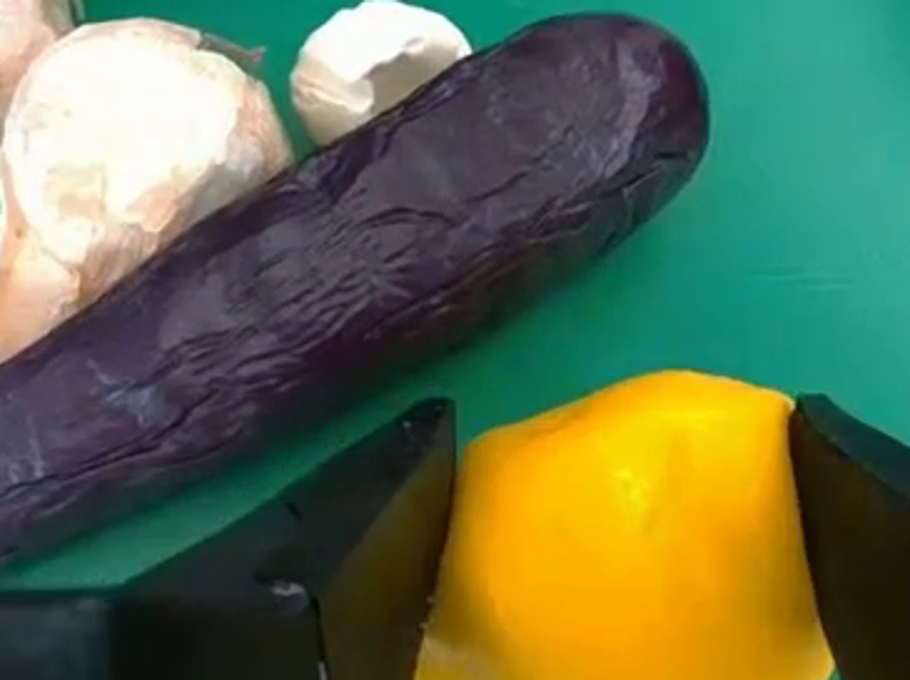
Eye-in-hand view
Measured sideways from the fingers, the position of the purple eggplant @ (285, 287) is 2 inches to the left.
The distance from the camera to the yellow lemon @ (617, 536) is 4 inches.
